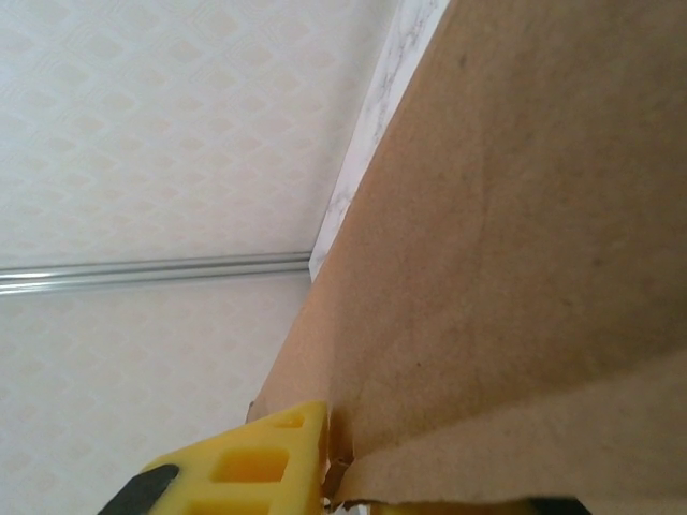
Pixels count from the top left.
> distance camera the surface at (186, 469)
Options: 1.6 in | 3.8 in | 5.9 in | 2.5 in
2.5 in
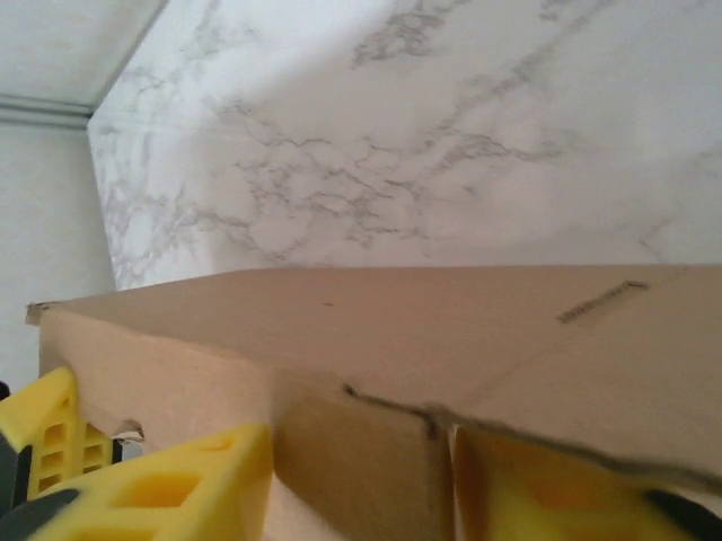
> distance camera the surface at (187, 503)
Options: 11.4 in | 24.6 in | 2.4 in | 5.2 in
2.4 in
